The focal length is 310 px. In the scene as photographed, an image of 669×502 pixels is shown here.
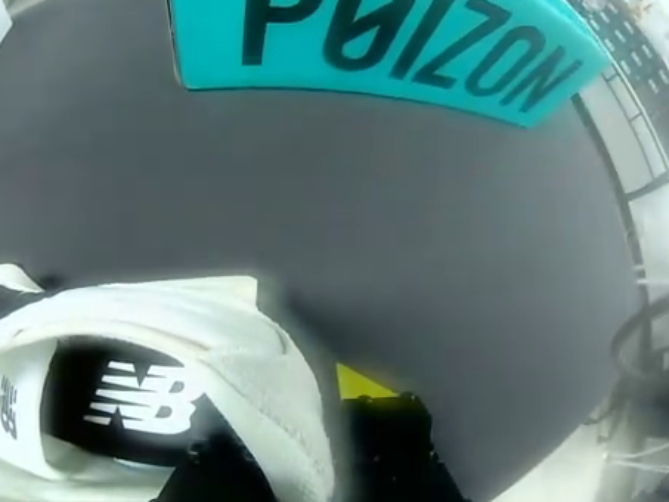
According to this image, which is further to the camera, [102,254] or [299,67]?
[299,67]

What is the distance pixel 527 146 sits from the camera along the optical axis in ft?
1.018

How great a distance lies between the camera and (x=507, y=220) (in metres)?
0.265

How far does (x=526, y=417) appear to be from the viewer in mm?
222

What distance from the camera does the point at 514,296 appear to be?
246mm

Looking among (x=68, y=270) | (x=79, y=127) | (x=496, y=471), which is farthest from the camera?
(x=496, y=471)

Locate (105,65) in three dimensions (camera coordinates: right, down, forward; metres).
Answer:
(-0.209, -0.173, 0.192)

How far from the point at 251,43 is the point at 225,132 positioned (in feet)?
0.227

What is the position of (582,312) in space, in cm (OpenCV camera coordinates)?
(29.3, 7.1, 27.6)

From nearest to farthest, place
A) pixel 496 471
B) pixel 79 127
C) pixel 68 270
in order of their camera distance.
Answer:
pixel 68 270 < pixel 79 127 < pixel 496 471

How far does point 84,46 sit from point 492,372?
19.59 inches

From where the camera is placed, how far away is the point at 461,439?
200 millimetres

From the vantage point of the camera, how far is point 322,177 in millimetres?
220

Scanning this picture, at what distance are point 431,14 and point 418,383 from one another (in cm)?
26.1

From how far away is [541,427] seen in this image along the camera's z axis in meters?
0.224

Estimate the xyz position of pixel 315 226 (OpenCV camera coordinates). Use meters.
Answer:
(-0.013, -0.016, 0.209)

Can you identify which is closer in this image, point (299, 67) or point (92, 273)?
point (92, 273)

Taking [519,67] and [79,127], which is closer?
[79,127]

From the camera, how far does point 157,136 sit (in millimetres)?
193

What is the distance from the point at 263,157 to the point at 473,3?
194 mm

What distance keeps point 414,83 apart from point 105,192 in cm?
26.2

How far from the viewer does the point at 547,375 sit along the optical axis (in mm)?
239

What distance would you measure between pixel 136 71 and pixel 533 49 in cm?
34.9
